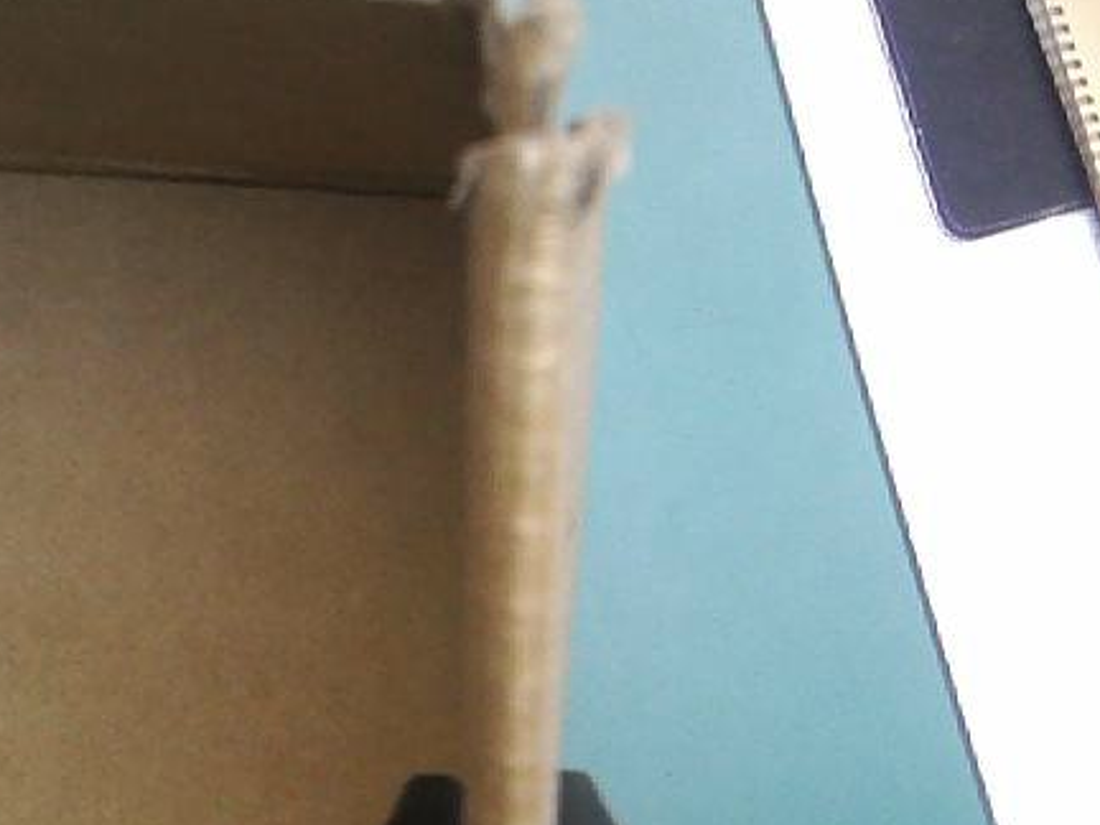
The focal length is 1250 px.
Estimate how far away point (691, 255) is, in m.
0.338
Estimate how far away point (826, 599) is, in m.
0.336
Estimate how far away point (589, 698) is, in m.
0.326
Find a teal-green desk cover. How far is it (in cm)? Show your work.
Position in the image: (762, 721)
Edge pixels: (576, 669), (913, 572)
Apparent span = √((913 − 576)² + (669 − 572)²) = 351 px
Real span ≈ 9.6 cm
Depth = focal length × real span / apparent span = 1250 × 9.6 / 351 = 34.2 cm
